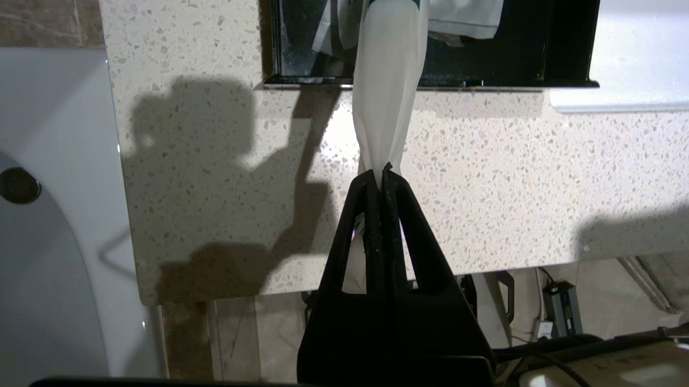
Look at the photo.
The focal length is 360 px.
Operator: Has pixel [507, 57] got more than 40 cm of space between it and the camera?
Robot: nope
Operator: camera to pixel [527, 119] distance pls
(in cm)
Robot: approx. 29.2 cm
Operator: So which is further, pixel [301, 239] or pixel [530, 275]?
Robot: pixel [530, 275]
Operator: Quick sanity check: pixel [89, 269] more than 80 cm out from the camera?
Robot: nope
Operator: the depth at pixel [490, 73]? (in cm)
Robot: approx. 26.4 cm
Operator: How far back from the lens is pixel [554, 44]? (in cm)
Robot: approx. 26.1 cm
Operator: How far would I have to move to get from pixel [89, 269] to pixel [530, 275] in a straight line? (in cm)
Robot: approx. 131.2 cm
